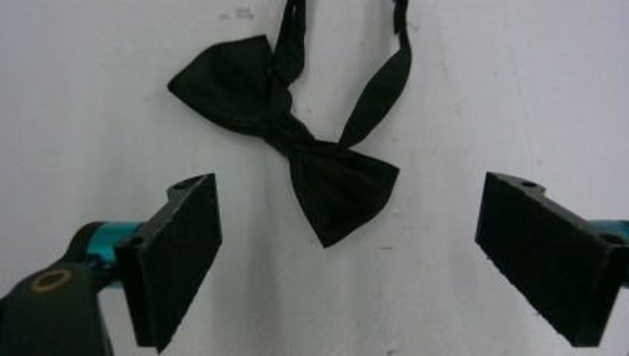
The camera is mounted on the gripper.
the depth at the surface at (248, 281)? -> About 132 mm from the camera.
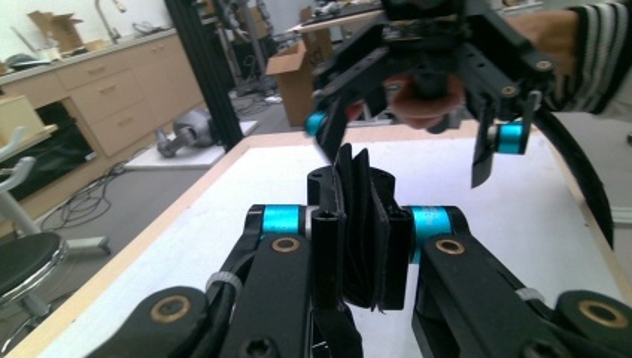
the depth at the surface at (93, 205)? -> About 2074 mm from the camera.
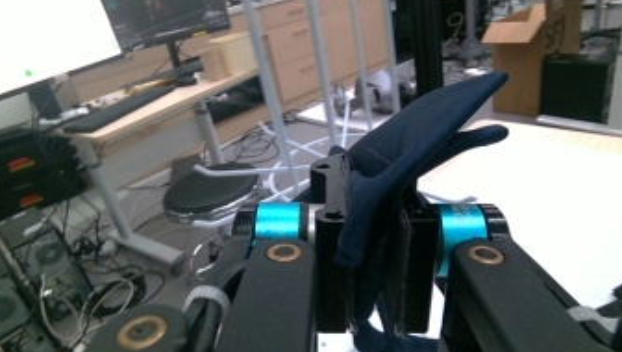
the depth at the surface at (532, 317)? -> About 57 mm from the camera.
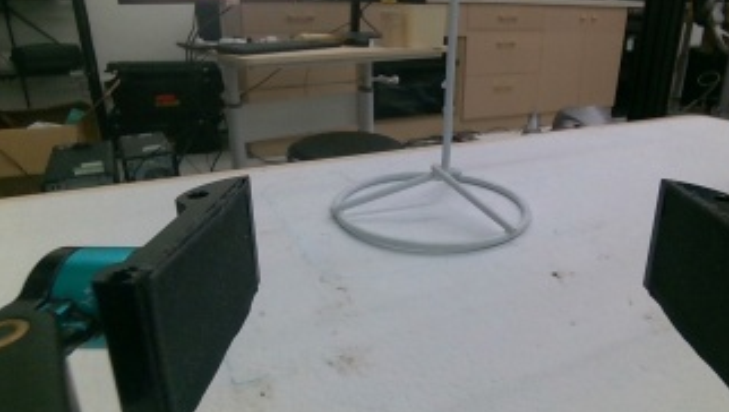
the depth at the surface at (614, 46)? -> About 3182 mm from the camera.
